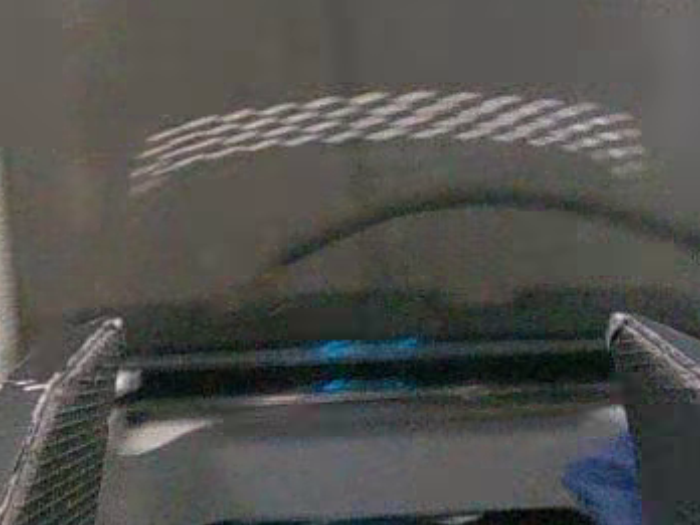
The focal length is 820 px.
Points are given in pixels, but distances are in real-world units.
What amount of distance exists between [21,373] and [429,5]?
1.223 feet

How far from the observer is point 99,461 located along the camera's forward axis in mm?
97

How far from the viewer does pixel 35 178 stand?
1.407 feet

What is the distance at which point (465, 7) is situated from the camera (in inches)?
16.72

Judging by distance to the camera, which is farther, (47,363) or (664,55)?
(664,55)

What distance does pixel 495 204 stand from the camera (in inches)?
18.16

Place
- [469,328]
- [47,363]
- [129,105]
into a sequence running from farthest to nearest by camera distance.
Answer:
[469,328]
[129,105]
[47,363]

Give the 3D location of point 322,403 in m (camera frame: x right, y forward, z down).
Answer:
(-0.017, 0.475, 0.081)

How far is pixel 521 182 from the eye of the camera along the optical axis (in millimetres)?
458

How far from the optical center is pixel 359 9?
0.420 meters

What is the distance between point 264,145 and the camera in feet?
1.438

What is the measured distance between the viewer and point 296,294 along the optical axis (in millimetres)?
468

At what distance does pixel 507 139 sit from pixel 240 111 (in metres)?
0.144

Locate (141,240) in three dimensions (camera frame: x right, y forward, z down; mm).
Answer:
(-116, 447, -12)

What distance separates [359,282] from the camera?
1.540ft

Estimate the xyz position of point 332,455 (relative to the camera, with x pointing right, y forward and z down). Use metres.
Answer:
(-0.011, 0.476, 0.111)

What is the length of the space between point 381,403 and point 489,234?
0.113m

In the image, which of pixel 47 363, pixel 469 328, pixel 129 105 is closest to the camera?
pixel 47 363

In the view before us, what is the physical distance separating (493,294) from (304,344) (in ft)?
0.366

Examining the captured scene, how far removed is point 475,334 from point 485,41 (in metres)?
0.165

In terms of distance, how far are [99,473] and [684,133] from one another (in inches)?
16.76

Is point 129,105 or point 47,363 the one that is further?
point 129,105
